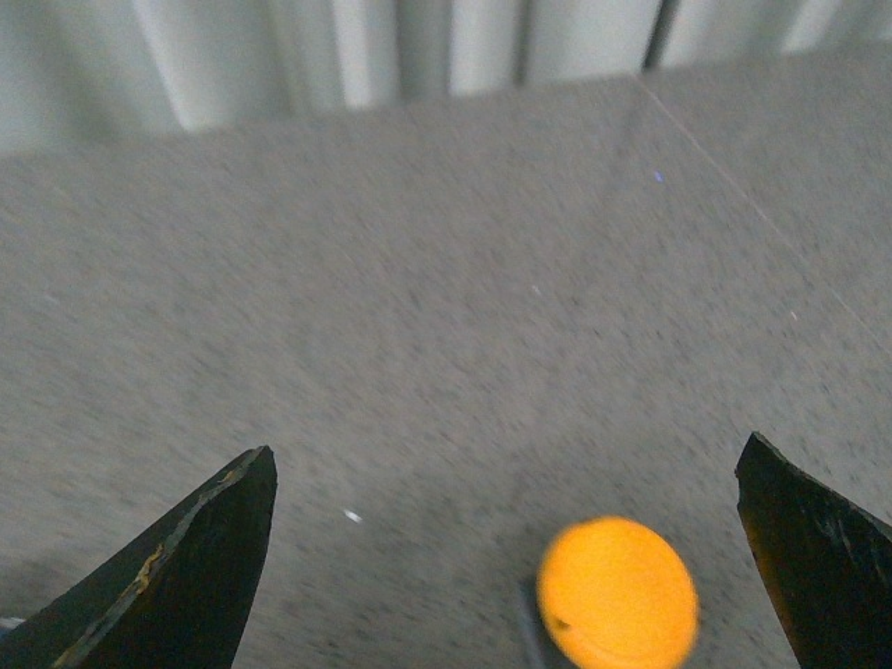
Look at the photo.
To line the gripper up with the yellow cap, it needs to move 33 millimeters to the right.
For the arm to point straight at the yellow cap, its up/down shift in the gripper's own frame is 51 millimeters down.
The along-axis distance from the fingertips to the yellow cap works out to 8 millimeters.
